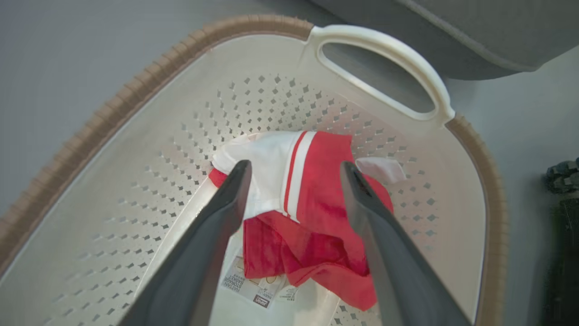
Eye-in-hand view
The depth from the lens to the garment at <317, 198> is 17.1 cm.
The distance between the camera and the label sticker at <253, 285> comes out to 23.1 cm.
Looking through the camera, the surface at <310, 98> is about 19.5 cm away.
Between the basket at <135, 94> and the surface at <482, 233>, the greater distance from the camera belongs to the surface at <482, 233>.
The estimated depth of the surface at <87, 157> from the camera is 10.4 cm.
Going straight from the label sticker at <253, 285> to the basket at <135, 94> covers 21.0 cm.
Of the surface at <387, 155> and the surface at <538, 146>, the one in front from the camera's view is the surface at <387, 155>.
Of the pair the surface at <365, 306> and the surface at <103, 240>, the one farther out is the surface at <365, 306>.
